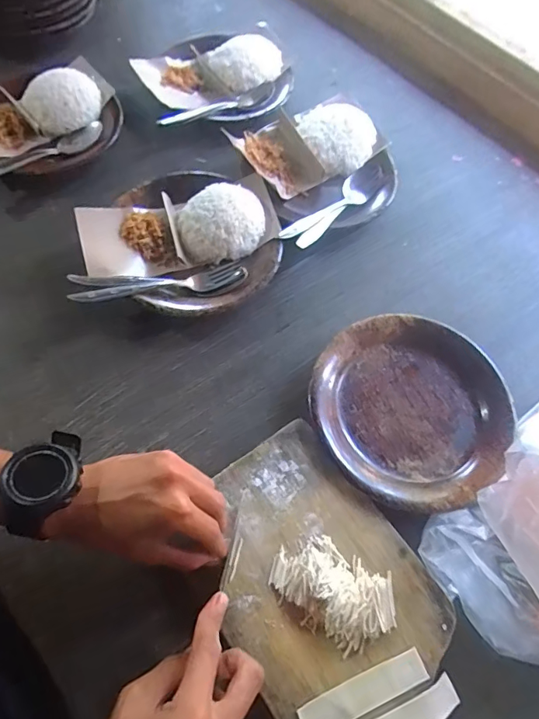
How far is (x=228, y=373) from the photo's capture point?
0.469m

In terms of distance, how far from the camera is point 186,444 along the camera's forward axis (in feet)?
1.419

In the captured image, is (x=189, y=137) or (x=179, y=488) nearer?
(x=179, y=488)

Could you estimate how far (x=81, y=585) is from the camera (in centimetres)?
37.8

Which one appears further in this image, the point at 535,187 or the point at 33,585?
the point at 535,187

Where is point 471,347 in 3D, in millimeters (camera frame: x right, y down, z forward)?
(202, -12, 469)

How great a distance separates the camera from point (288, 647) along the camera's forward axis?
356mm

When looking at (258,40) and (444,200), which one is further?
(258,40)

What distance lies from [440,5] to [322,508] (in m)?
0.721

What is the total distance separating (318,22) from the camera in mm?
750

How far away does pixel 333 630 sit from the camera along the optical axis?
354 mm

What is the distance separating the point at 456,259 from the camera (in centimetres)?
55.7

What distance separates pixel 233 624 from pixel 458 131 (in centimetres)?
67.7

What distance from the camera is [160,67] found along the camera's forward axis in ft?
2.116

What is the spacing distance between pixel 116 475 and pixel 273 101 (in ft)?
1.755

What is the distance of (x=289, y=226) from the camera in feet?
1.726

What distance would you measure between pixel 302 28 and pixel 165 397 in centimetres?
64.5

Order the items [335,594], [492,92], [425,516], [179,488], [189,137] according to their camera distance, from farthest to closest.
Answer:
[492,92] > [189,137] > [425,516] > [335,594] > [179,488]

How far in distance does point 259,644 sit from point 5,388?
32.5 cm

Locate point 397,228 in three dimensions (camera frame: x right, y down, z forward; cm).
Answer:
(15.5, -15.9, 56.9)

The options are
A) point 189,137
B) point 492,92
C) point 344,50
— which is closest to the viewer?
point 189,137

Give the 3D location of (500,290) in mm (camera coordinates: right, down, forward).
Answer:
(267, -80, 539)

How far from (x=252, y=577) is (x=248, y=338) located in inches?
8.90
